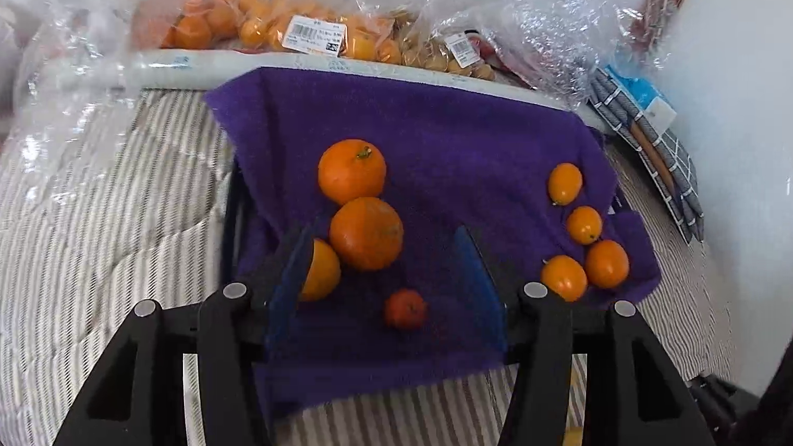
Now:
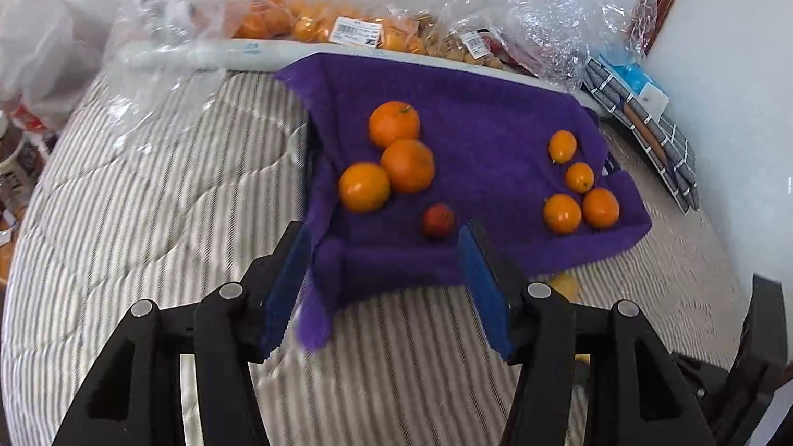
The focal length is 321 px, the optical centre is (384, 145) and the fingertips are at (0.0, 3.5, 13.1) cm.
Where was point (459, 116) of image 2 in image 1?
[439, 147]
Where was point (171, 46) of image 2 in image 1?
[87, 66]
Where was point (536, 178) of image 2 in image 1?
[533, 225]
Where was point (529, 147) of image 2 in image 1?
[525, 184]
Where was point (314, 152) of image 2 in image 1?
[244, 216]
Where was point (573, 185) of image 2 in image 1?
[577, 236]
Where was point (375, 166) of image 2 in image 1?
[320, 242]
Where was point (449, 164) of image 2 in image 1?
[425, 214]
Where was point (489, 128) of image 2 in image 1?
[476, 161]
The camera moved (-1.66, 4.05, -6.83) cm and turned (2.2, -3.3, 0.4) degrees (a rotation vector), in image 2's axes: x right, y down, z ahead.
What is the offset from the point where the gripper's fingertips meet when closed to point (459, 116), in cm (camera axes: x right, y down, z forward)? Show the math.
In image 1: (439, 147)
Lens distortion: small
Corrected for the turn = (439, 147) rotated by (-2.2, 3.3, -0.4) degrees = (458, 159)
Parallax in y = 159 - 116 = 43 px
Pixels from centre = 159 - 145 = 14 px
Depth = (focal length × move down - pixels from centre × move ahead) / parallax = (321 × 4.05 - 14 × (-6.83)) / 43 = (1300.05 - (-95.62)) / 43 = 1395.67 / 43 = 32.5 cm
Right of the camera = (x - centre x) × depth / focal length = (459 - 384) × 32.5 / 321 = 7.6 cm
Down from the camera = (y - centre y) × depth / focal length = (116 - 145) × 32.5 / 321 = -2.9 cm
Offset = (right, down, depth) - fingertips = (7.6, -2.9, 32.5) - (0.0, 3.5, 13.1) = (7.6, -6.4, 19.4) cm
Would the fingertips close on that exact spot? no
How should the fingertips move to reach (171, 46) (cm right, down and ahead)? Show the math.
In image 1: (87, 66)
Lens distortion: too large to triangulate
Depth ≈ 24.0 cm
Right of the camera ≈ -19.8 cm
Down from the camera ≈ -9.2 cm
Offset = (right, down, depth) - fingertips = (-19.8, -9.2, 24.0) - (0.0, 3.5, 13.1) = (-19.8, -12.7, 10.9) cm
Would the fingertips close on that exact spot? no
